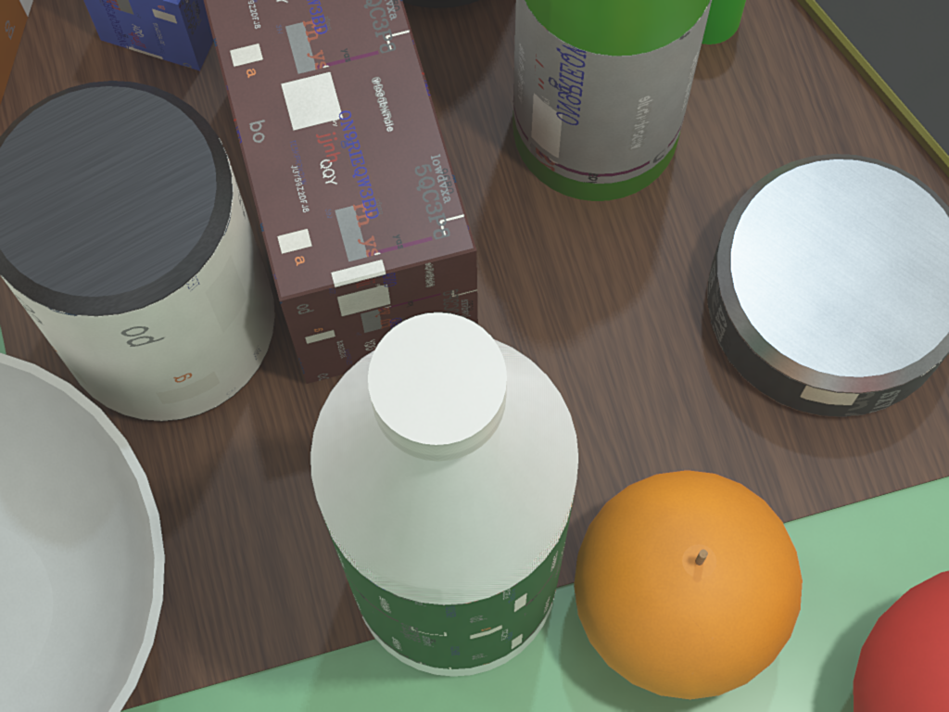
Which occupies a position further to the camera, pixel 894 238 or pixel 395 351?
pixel 894 238

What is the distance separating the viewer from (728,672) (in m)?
0.499

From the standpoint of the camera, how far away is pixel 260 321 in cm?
55.8

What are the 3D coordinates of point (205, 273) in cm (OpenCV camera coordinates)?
(-7.7, -2.4, 48.5)

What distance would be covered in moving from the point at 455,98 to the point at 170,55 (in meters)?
0.105

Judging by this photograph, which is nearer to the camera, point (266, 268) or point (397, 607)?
point (397, 607)

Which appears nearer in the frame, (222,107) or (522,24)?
(522,24)

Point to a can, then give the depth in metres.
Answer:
(133, 248), 0.478 metres

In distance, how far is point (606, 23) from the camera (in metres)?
0.487

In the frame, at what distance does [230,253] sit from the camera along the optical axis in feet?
1.629

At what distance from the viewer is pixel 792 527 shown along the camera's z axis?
1.849 ft

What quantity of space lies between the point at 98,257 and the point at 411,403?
5.96 inches

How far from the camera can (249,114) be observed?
1.720 ft

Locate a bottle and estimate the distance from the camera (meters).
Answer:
[448, 492], 0.388 meters

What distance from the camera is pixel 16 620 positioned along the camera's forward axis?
0.550 metres

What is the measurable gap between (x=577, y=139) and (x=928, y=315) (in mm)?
128

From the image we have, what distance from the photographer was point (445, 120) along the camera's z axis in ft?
2.009

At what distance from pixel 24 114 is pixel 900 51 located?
12.23 inches

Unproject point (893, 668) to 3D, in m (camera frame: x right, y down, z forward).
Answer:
(0.121, 0.090, 0.489)
